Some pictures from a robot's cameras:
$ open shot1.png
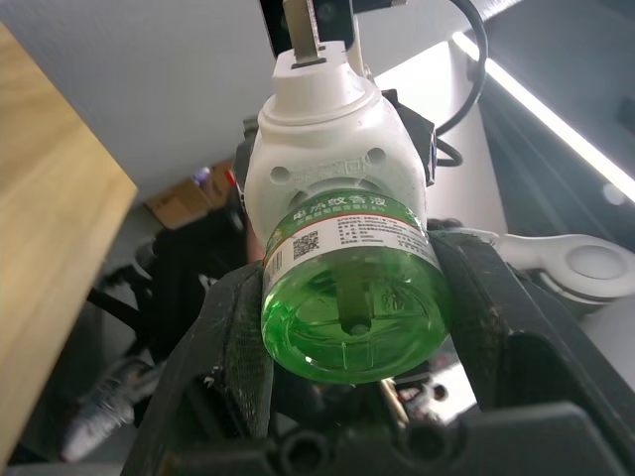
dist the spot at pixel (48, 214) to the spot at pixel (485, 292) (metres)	0.427
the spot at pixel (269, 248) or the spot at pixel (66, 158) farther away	spot at pixel (66, 158)
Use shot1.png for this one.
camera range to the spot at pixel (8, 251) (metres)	0.316
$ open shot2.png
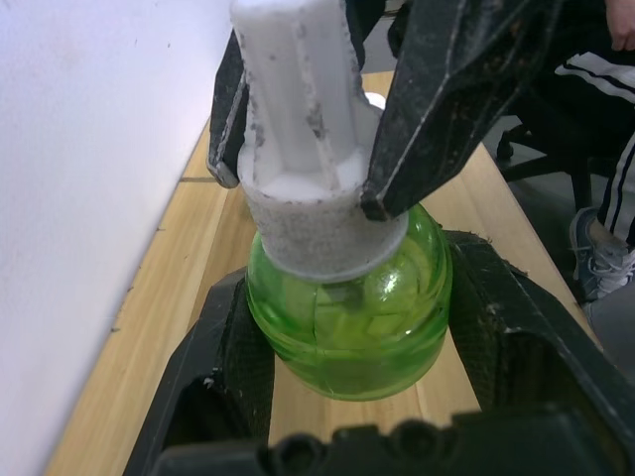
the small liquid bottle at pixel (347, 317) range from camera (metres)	0.066
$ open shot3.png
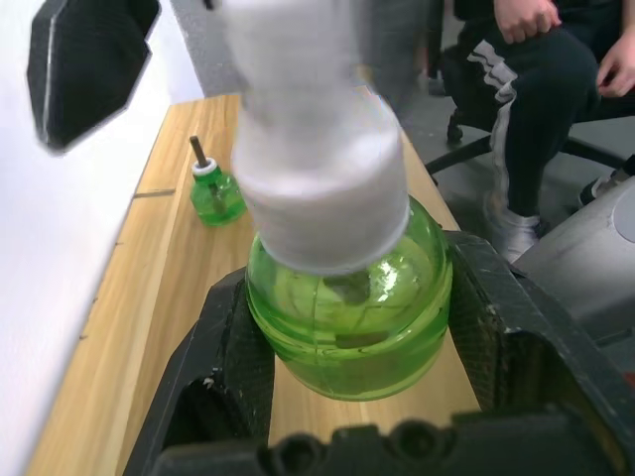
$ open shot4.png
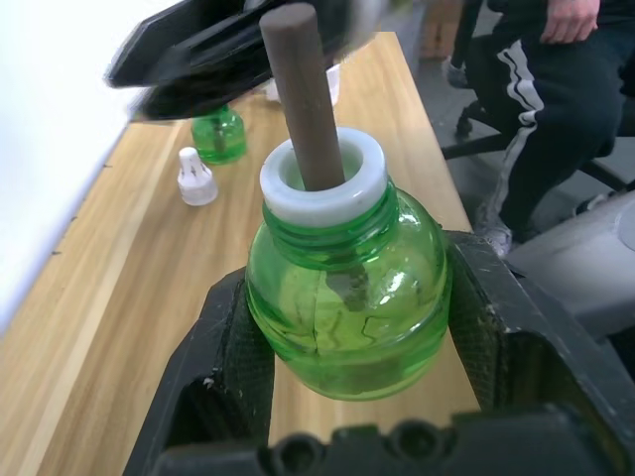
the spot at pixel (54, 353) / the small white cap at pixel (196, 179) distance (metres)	0.150
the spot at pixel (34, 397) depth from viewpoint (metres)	0.206
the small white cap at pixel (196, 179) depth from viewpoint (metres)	0.304
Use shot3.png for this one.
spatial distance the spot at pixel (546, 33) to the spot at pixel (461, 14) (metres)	0.183
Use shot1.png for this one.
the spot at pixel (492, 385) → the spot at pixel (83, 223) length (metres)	0.451
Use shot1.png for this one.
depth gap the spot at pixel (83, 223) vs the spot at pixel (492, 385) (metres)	0.348
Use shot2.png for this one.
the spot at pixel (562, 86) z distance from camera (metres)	0.834
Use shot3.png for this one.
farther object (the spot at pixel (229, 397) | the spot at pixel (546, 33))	spot at pixel (546, 33)
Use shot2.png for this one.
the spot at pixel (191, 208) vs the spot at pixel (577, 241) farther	spot at pixel (577, 241)
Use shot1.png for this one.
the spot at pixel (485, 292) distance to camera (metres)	0.069
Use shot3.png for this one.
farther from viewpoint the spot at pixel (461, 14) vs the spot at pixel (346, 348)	spot at pixel (461, 14)
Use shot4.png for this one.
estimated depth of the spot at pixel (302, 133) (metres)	0.064
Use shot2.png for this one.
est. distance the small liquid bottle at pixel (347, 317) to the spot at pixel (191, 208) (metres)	0.327
